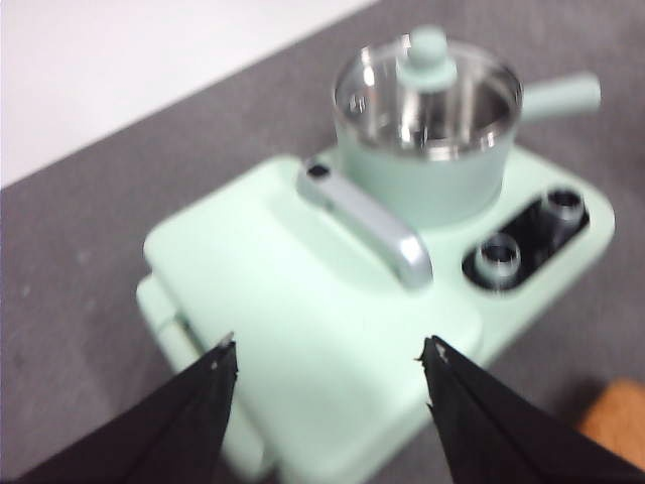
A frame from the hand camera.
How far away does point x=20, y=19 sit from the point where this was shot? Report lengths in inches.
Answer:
20in
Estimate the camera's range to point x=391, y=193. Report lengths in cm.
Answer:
38cm
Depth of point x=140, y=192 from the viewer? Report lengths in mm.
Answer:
566mm
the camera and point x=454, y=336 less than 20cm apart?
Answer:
no
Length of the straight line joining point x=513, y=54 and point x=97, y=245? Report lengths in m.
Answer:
0.62m
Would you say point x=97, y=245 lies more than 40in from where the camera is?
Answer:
no
